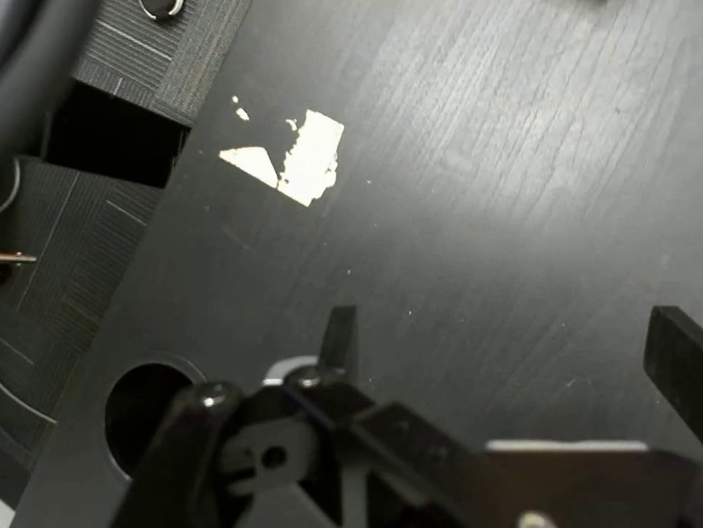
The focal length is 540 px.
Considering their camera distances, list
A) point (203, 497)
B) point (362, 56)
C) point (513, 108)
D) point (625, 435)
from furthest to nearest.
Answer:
point (362, 56) → point (513, 108) → point (625, 435) → point (203, 497)

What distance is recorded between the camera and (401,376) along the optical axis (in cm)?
28.6

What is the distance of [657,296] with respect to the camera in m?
0.248

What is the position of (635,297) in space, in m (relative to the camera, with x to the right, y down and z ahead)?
(0.138, 0.016, 0.251)

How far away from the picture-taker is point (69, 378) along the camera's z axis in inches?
54.06

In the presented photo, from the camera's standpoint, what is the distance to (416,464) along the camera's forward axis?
82mm

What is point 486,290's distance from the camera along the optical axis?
273mm

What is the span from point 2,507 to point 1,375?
320 millimetres

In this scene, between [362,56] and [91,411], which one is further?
[91,411]

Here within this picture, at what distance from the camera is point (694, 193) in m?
0.244

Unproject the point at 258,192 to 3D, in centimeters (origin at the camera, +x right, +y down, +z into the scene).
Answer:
(-5.3, -4.1, 31.6)

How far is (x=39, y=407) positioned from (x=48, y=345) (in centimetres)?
15.7

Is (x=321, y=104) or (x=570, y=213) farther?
(x=321, y=104)

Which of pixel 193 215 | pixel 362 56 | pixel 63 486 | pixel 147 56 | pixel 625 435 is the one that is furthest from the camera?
pixel 147 56

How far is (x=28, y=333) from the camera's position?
4.641 feet

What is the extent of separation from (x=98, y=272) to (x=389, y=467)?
140.1cm

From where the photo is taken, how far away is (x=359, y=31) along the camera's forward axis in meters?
0.299

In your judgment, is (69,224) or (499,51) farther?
(69,224)

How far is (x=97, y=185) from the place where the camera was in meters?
1.345

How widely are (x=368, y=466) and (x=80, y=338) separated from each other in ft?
4.716

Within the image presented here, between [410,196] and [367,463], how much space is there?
0.696 feet

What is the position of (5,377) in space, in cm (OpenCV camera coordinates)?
(-86.6, 28.6, 143.9)

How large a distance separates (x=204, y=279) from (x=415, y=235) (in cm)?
12.9
